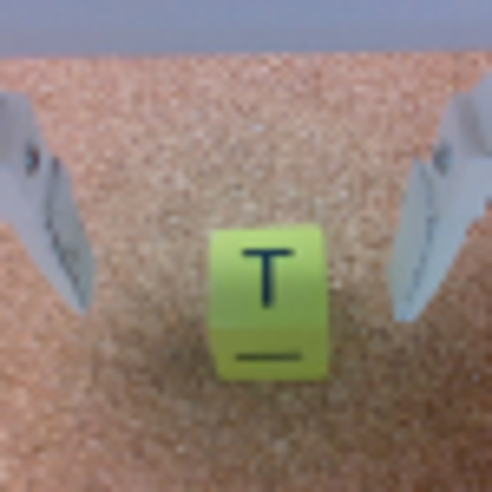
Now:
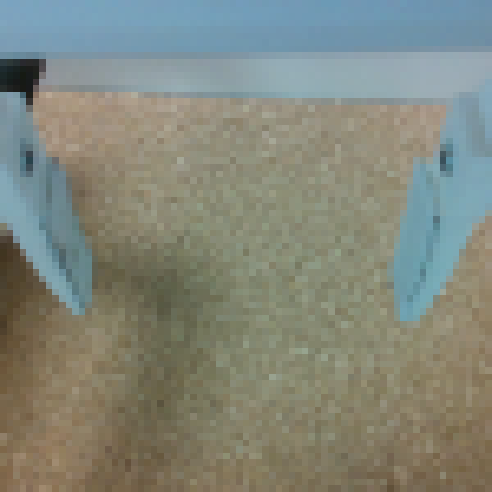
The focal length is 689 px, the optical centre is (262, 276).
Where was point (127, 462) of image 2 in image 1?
out of view
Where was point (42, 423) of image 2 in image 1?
out of view
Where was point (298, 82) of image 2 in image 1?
out of view
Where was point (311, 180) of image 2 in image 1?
out of view
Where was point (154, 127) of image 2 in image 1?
out of view
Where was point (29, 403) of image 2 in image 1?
out of view
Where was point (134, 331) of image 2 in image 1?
out of view
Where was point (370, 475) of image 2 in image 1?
out of view
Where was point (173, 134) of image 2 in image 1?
out of view
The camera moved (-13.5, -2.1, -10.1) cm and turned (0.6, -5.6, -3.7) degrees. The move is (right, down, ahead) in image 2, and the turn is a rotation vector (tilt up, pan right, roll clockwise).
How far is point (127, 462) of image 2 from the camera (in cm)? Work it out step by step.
Match in image 1: out of view, so can't triangulate
Depth ≈ 32.0 cm
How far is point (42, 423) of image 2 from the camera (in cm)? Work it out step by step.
Match in image 1: out of view, so can't triangulate
Depth ≈ 33.6 cm
